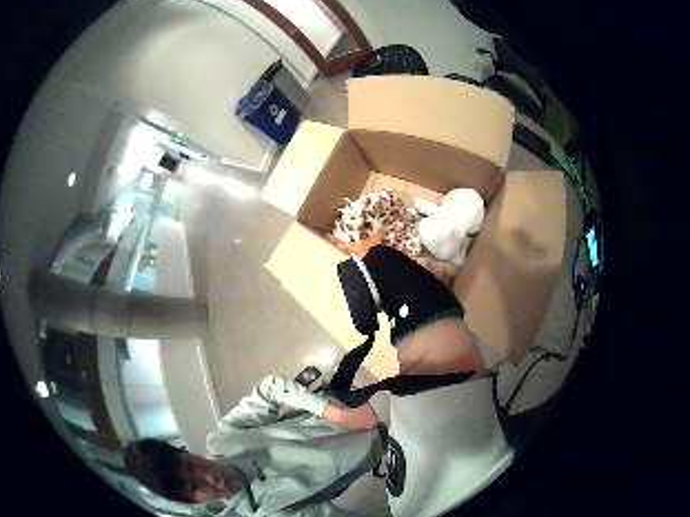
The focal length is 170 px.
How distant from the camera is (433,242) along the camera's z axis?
0.278 m

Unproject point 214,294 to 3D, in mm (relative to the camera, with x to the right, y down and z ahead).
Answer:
(-1781, 538, 1929)

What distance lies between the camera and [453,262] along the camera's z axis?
0.299 m

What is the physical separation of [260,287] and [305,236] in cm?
159.5

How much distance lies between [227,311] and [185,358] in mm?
1161

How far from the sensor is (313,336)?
4.417 feet

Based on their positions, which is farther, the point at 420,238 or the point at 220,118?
the point at 220,118

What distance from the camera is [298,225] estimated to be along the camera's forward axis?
0.297 m

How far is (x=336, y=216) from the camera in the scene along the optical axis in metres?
0.399

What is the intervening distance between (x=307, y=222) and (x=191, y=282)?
3.158m

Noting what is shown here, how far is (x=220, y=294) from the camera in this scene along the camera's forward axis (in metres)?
1.867

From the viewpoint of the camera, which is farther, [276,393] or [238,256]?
[238,256]

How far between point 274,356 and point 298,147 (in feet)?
5.714

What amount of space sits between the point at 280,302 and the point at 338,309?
56.58 inches

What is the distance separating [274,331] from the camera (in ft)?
4.876

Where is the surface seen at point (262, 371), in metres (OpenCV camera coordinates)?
(-0.782, 1.201, 1.456)

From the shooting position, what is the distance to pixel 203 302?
2.036 metres

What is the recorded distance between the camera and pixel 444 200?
27.9 centimetres

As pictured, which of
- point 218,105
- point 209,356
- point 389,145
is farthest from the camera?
point 209,356

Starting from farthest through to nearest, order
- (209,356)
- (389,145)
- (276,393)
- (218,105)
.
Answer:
(209,356) → (218,105) → (276,393) → (389,145)

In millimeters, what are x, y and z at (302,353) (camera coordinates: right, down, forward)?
(-330, 835, 1353)

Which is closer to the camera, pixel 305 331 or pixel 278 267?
pixel 278 267

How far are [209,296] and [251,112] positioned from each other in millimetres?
2512
